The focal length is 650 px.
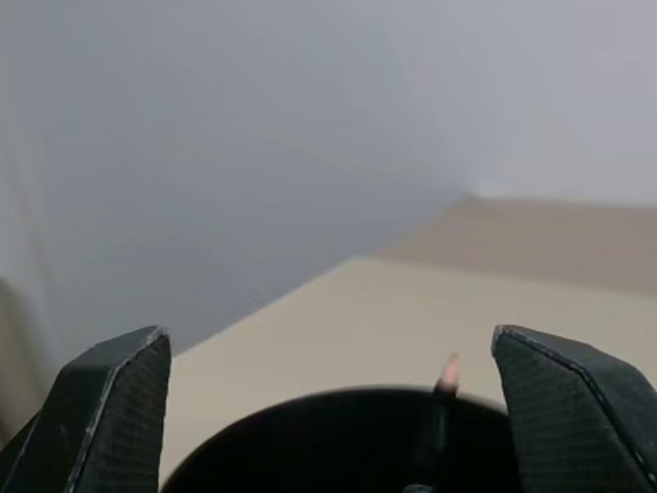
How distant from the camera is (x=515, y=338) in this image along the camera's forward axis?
9.8cm

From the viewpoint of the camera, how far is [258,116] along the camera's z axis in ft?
2.710

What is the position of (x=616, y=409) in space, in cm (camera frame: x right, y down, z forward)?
(3.1, 1.8, 7.2)

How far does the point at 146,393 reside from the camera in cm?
8.5

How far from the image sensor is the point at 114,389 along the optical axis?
0.240 feet

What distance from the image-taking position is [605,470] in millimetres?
70

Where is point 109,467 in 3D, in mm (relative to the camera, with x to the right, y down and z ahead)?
(-24, 24, 68)

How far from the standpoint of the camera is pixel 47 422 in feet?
0.221

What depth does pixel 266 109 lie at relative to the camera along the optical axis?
2.681ft

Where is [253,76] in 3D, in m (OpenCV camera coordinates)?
(-0.094, -0.209, 0.812)

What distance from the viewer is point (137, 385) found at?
0.082 metres

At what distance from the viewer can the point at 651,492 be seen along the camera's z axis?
0.208 feet
